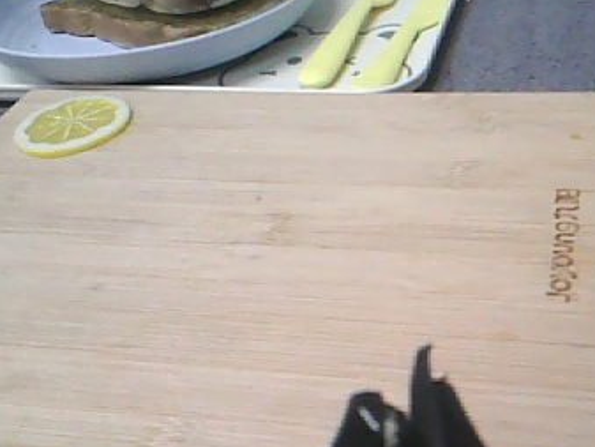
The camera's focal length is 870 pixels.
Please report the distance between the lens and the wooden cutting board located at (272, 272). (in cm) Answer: Roughly 34.7 cm.
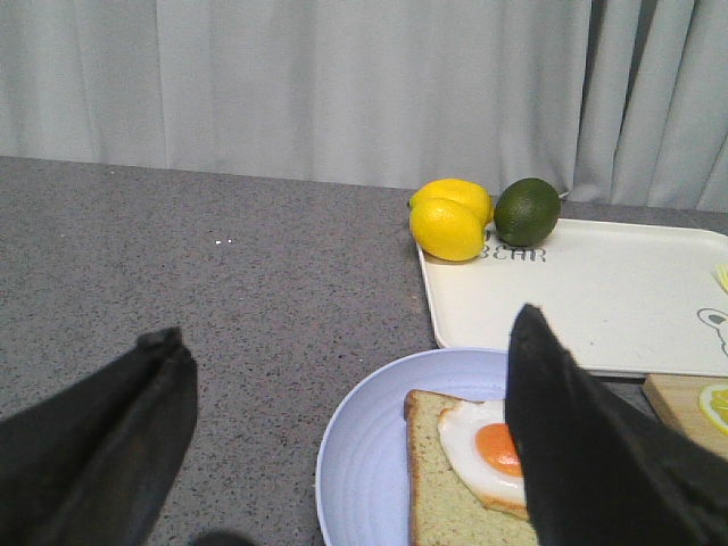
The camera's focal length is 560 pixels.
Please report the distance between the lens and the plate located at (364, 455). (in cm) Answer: Roughly 34.2 cm.
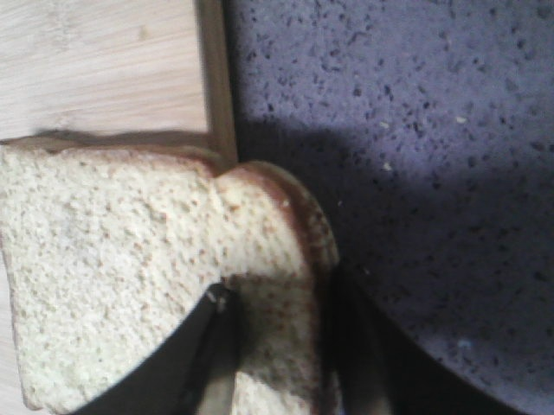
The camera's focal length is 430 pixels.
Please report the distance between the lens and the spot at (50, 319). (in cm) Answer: Roughly 15.3 cm.
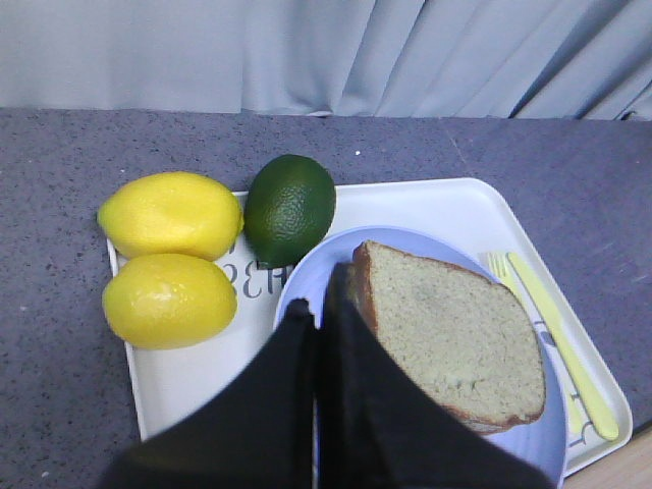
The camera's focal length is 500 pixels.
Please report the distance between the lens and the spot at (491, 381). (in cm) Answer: Roughly 32.3 cm.
